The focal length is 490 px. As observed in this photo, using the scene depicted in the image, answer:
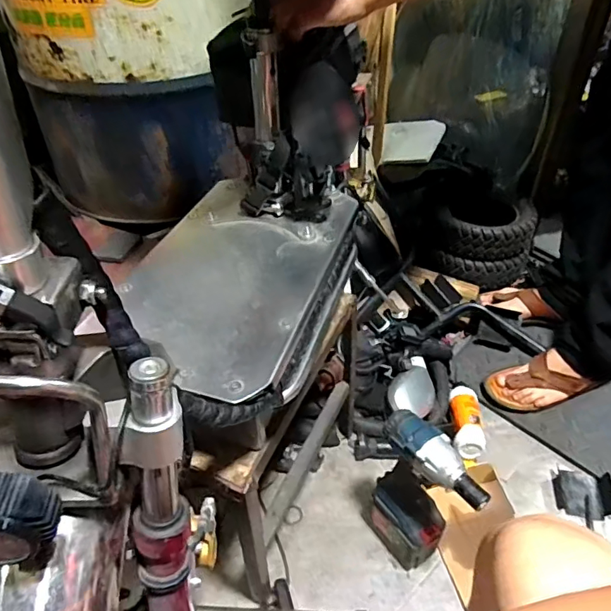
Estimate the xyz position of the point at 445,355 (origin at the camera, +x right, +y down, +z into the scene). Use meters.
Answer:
(0.313, 0.112, 1.107)

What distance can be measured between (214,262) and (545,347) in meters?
0.806

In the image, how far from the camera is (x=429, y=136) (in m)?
1.332

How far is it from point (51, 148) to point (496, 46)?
1387 mm

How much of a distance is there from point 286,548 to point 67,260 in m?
0.687

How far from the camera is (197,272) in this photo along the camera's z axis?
624 millimetres

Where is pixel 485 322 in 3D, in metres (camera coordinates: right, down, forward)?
(0.418, 0.039, 1.150)

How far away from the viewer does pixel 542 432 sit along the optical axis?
3.314 ft

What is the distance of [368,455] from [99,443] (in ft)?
2.402

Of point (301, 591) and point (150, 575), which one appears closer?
point (150, 575)

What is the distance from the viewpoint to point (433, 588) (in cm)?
80.1

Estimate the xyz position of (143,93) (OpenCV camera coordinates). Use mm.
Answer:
(-336, -439, 1025)

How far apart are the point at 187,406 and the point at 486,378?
2.710 ft

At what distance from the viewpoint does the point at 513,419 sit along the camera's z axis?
104.4 centimetres

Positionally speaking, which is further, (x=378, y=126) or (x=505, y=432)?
(x=378, y=126)

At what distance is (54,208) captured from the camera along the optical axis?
32.2cm

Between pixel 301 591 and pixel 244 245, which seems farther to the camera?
pixel 301 591

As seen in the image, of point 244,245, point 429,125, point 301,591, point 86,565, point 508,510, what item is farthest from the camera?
point 429,125

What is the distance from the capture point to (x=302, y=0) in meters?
0.598

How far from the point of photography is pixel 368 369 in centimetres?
107.2

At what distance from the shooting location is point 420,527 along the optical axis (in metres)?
0.774

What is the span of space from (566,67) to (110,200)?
3.596 feet

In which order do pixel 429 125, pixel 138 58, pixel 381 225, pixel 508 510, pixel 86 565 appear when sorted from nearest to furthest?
1. pixel 86 565
2. pixel 508 510
3. pixel 138 58
4. pixel 381 225
5. pixel 429 125
